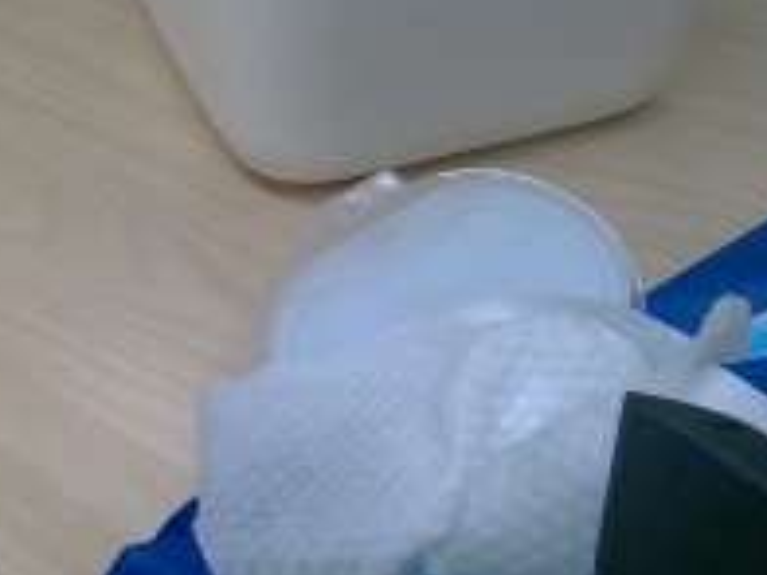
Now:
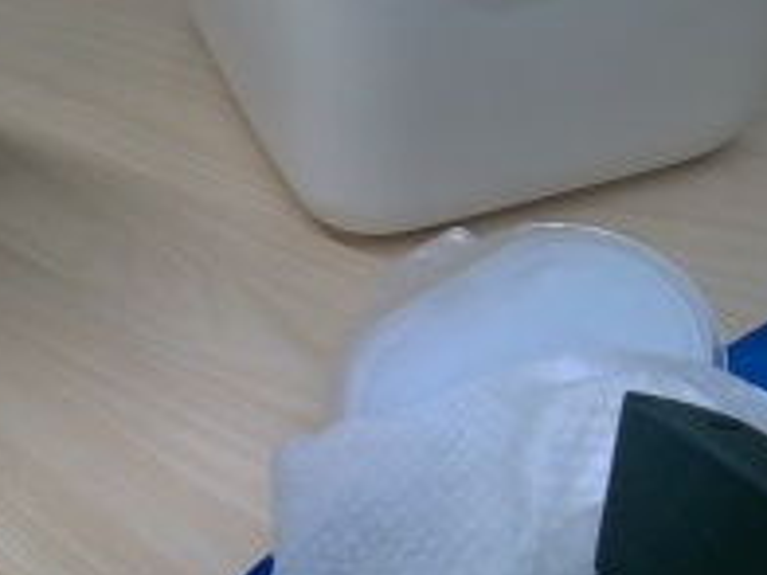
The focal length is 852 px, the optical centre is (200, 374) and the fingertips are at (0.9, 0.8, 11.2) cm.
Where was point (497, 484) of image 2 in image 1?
[423, 424]
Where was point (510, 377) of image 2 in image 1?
[437, 320]
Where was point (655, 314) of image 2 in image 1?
[576, 258]
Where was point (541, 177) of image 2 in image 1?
[466, 130]
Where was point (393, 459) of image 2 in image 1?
[319, 401]
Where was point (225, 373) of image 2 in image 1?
[149, 319]
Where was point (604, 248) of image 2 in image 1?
[527, 194]
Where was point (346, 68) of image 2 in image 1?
[276, 8]
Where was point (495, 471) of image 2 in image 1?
[421, 411]
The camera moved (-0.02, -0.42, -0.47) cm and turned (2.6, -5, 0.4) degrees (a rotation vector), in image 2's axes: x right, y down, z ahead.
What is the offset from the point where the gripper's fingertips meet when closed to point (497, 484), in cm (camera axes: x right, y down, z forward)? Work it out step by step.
Same point in image 1: (423, 424)
Lens distortion: small
Corrected for the turn = (423, 424) rotated by (-2.6, 5, -0.4) degrees = (506, 463)
Parallax in y = 463 - 484 = -21 px
Pixels from centre = 463 - 374 = 89 px
Depth = (focal length · move down - pixels from centre · move ahead) / parallax = (852 · (-0.42) - 89 · (-0.47)) / (-21) = (-357.84 - (-41.83)) / (-21) = -316.01 / (-21) = 15.0 cm
Right of the camera = (x - centre x) · depth / focal length = (497 - 200) · 15.0 / 852 = 5.2 cm
Down from the camera = (y - centre y) · depth / focal length = (484 - 374) · 15.0 / 852 = 1.9 cm
Offset = (right, down, depth) - fingertips = (5.2, 1.9, 15.0) - (0.9, 0.8, 11.2) = (4.3, 1.1, 3.8) cm
Between the fingers? no
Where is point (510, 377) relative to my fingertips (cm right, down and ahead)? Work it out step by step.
Same point in image 1: (437, 320)
Lens distortion: small
Corrected for the turn = (437, 320) rotated by (-2.6, 5, -0.4) degrees = (519, 356)
Parallax in y = 356 - 377 = -21 px
Pixels from centre = 356 - 374 = -18 px
Depth = (focal length · move down - pixels from centre · move ahead) / parallax = (852 · (-0.42) - (-18) · (-0.47)) / (-21) = (-357.84 - 8.46) / (-21) = -366.3 / (-21) = 17.4 cm
Right of the camera = (x - centre x) · depth / focal length = (510 - 200) · 17.4 / 852 = 6.3 cm
Down from the camera = (y - centre y) · depth / focal length = (377 - 374) · 17.4 / 852 = 0.1 cm
Offset = (right, down, depth) - fingertips = (6.3, 0.1, 17.4) - (0.9, 0.8, 11.2) = (5.4, -0.7, 6.2) cm
Between the fingers? no
